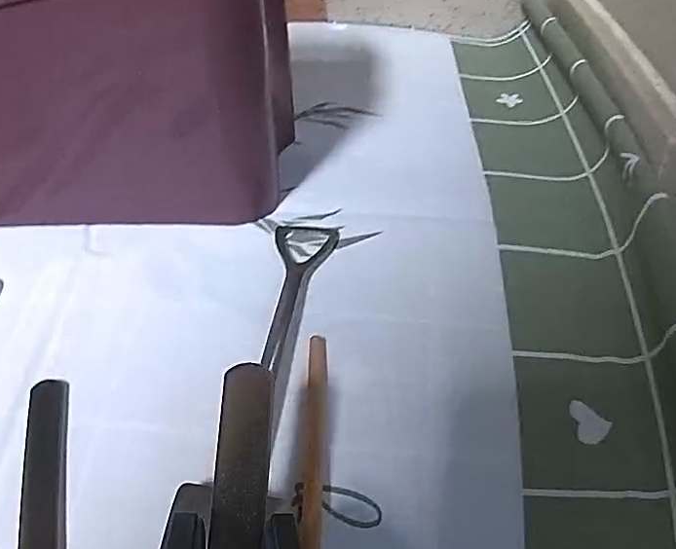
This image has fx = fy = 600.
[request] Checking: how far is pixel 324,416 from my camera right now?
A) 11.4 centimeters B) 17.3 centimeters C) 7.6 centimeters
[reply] B) 17.3 centimeters
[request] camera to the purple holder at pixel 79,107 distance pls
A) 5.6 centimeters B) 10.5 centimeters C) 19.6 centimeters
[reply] C) 19.6 centimeters
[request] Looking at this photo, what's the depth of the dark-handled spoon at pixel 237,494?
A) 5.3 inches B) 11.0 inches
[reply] A) 5.3 inches
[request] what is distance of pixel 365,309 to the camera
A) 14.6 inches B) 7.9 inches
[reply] B) 7.9 inches
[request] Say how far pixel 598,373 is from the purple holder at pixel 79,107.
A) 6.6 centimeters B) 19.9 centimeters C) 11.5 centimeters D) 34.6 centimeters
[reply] B) 19.9 centimeters
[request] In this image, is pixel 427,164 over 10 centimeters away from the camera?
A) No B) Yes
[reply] B) Yes
